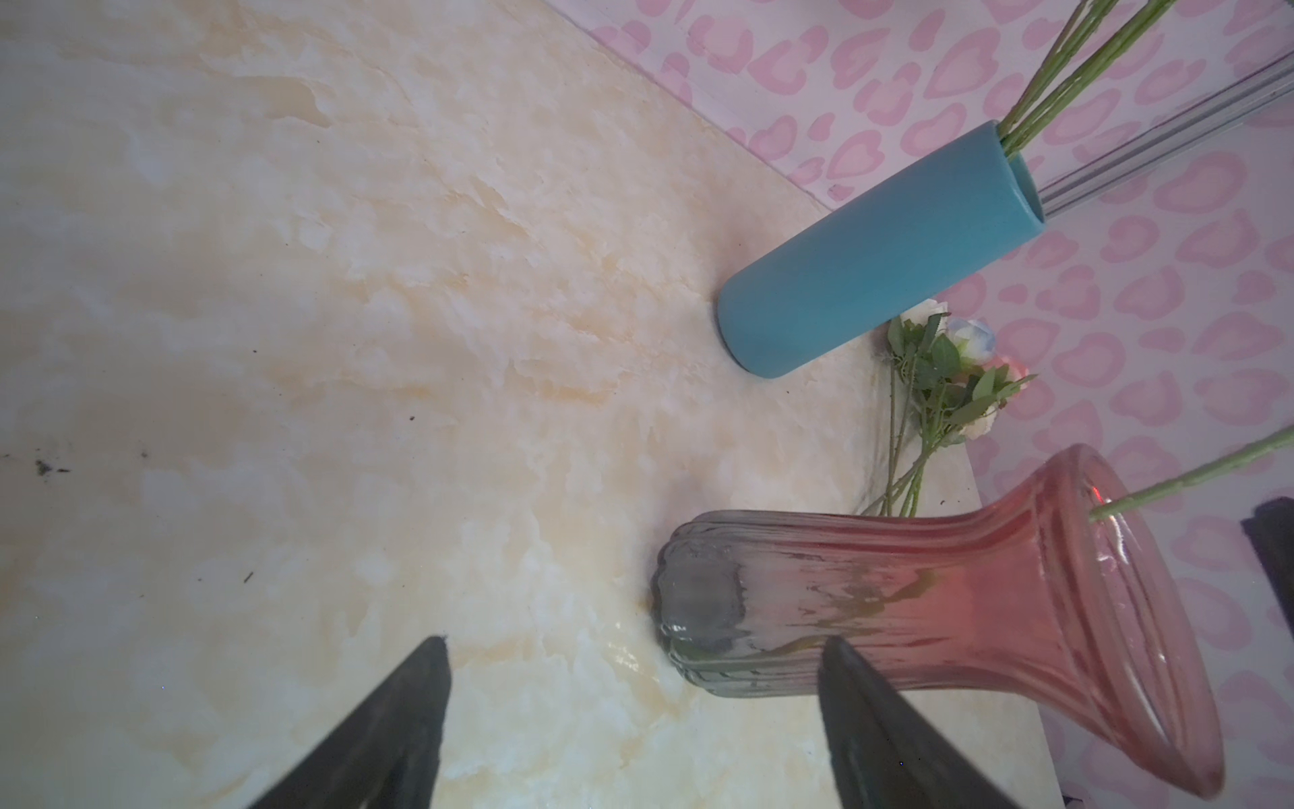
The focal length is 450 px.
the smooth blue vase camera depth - 272mm
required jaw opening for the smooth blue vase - 81mm
